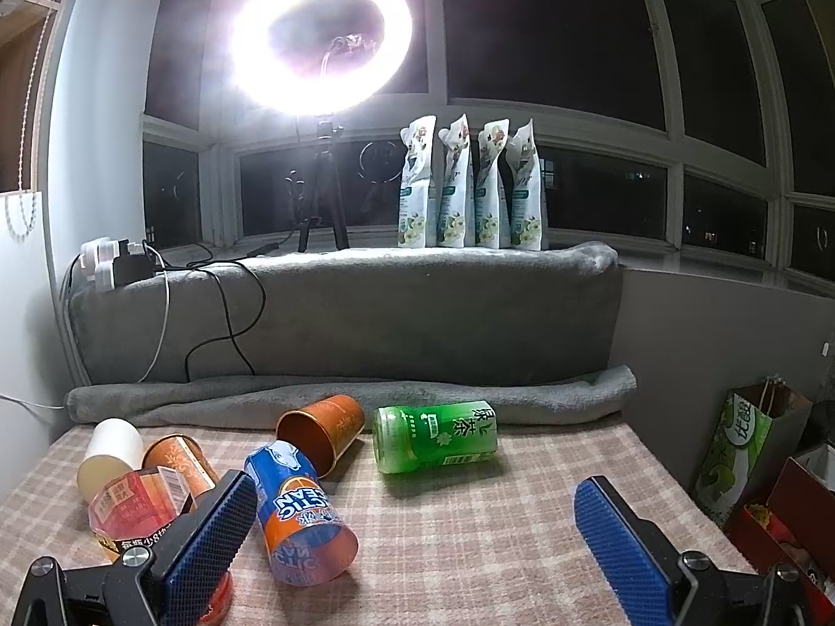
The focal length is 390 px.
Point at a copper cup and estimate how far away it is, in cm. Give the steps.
Position in the image: (323, 432)
Endpoints: (303, 407), (348, 448)
Size in the image = sqrt((348 - 303)^2 + (448 - 407)^2) = 61 px
Real size: about 6.0 cm
Depth = focal length * real size / size in the image = 390 * 6.0 / 61 = 38.4 cm
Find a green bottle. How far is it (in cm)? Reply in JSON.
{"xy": [439, 438], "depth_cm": 35.9}
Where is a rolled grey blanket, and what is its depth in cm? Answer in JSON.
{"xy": [350, 387], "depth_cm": 45.5}
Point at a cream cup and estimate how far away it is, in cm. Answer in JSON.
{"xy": [107, 460], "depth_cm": 27.5}
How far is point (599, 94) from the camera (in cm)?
98.3
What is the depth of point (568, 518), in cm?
30.5
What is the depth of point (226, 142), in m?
0.994
